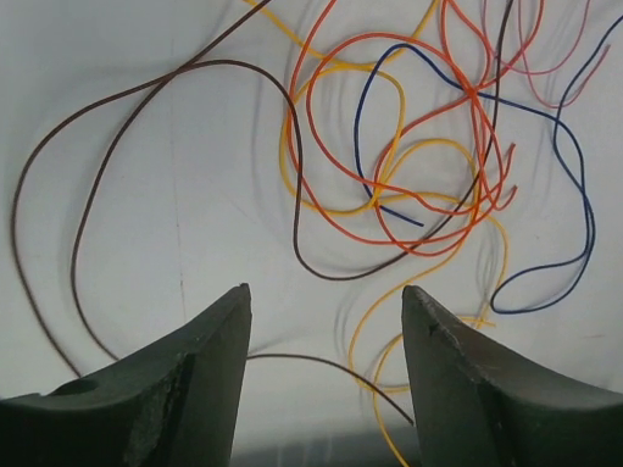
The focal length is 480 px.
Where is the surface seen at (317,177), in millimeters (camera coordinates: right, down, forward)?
(3, -28, 238)

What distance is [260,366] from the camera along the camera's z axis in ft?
0.848

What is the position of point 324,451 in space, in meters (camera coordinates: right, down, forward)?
(0.008, 0.133, 0.288)

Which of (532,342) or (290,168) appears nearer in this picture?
(290,168)

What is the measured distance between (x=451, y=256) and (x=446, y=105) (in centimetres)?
8.6

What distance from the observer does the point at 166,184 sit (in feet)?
0.713

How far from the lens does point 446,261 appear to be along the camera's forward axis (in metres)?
0.277

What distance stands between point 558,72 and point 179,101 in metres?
0.209

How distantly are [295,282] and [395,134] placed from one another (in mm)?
93

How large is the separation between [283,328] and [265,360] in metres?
0.020

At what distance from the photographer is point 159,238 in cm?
22.3

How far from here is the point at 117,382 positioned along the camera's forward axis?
77mm

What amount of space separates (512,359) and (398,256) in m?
0.179

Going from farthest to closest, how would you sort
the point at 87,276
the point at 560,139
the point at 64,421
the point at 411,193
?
the point at 560,139 → the point at 411,193 → the point at 87,276 → the point at 64,421

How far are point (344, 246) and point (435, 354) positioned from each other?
0.511 ft

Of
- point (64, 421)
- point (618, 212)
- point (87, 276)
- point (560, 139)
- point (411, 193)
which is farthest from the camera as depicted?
point (618, 212)

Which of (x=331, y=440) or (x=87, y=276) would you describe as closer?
(x=87, y=276)

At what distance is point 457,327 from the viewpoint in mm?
105

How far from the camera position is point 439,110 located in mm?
248

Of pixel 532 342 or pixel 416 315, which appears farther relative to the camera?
pixel 532 342

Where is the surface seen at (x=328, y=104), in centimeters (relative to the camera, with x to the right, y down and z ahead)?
(0.8, -6.2, 23.0)

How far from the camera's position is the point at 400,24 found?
0.229 metres

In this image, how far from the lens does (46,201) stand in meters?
0.204
